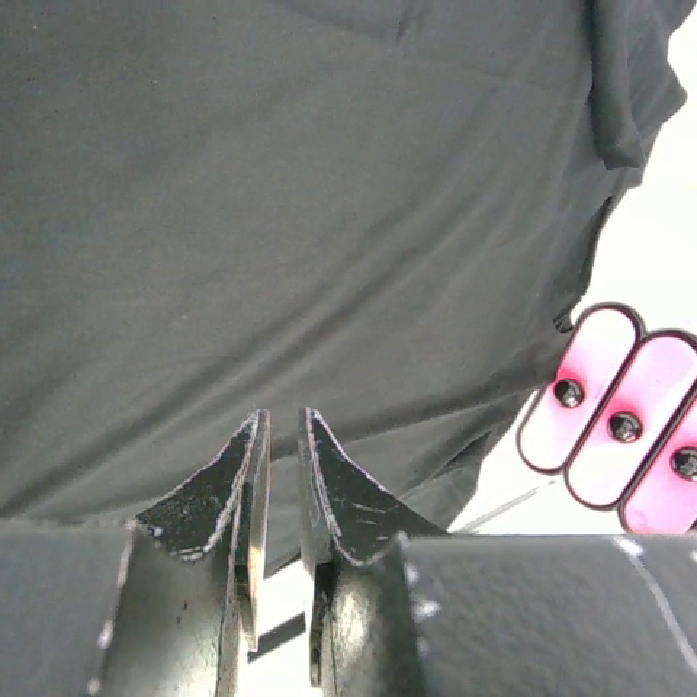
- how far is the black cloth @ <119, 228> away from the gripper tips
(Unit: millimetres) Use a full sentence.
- Distance from the claw tips to the black cloth @ <119, 228> is estimated at 123mm.
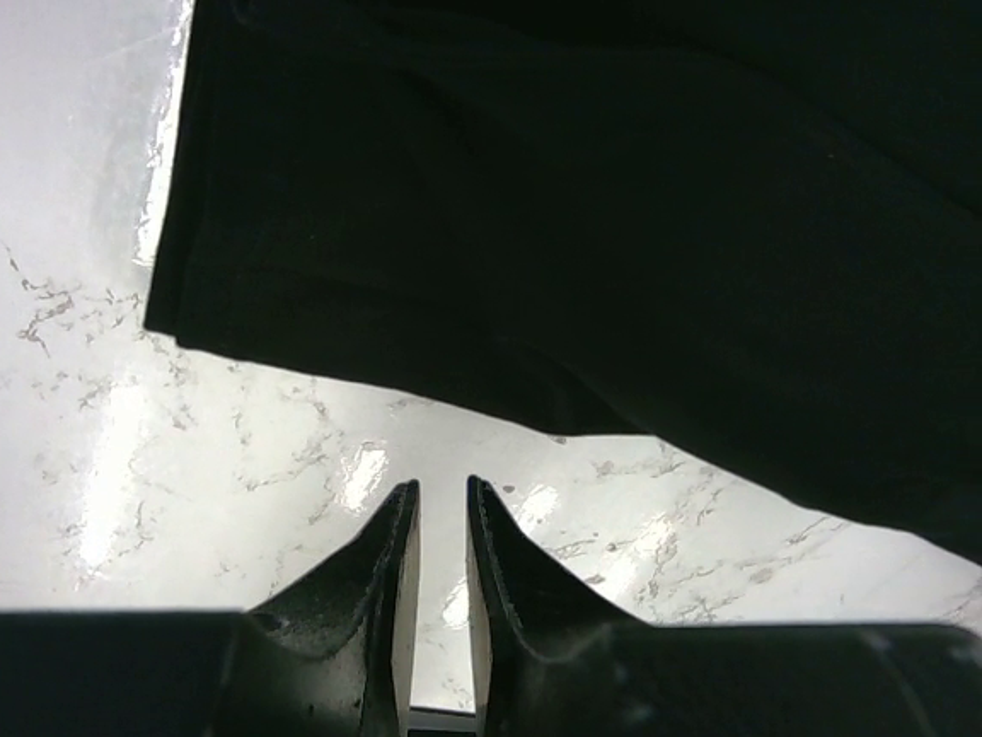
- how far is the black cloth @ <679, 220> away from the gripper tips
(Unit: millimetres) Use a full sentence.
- Distance from the claw tips to the black cloth is estimated at 122mm.
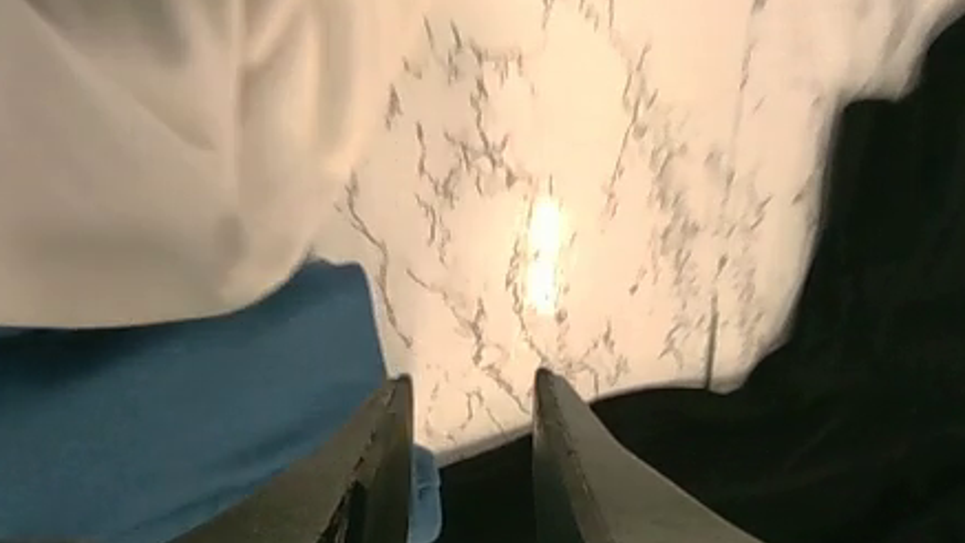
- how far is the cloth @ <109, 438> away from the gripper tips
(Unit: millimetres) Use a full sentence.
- Distance from the claw tips to the cloth @ <109, 438> is estimated at 82mm.
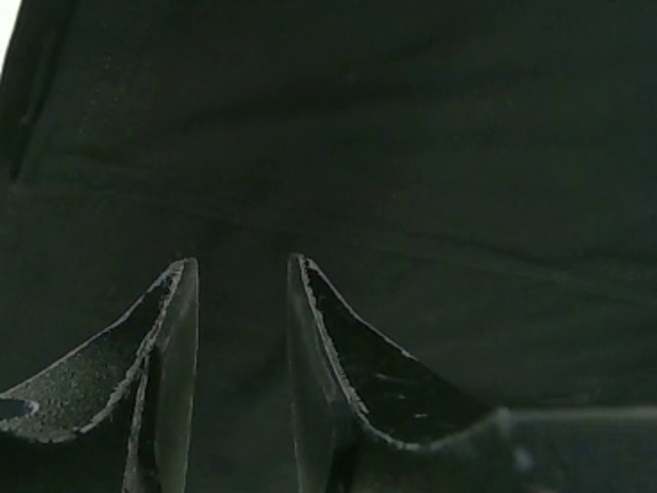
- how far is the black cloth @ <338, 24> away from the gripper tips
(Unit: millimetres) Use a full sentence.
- Distance from the claw tips to the black cloth is estimated at 115mm.
